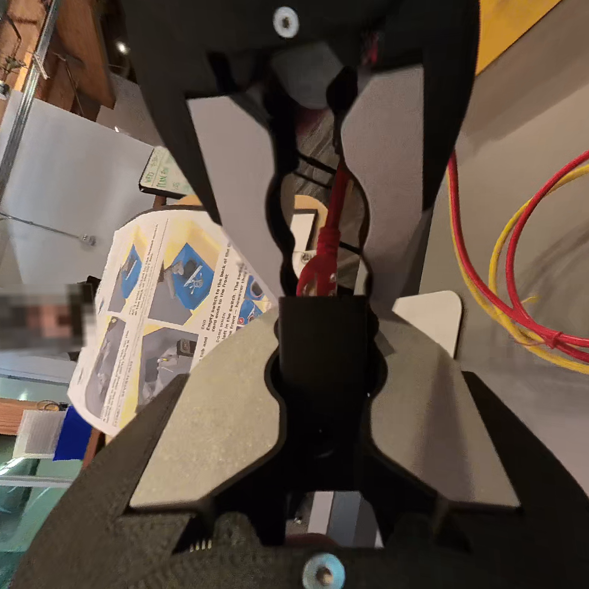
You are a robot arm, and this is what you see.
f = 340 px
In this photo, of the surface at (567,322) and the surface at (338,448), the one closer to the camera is the surface at (338,448).
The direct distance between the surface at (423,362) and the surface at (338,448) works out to 0.033 metres.
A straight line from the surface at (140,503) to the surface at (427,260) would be 0.445 metres long.
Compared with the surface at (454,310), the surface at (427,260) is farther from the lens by 0.079 metres.
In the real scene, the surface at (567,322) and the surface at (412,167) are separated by 0.237 metres, point to point.
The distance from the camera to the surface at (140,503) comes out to 0.061 metres.
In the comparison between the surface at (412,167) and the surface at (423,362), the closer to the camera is the surface at (423,362).
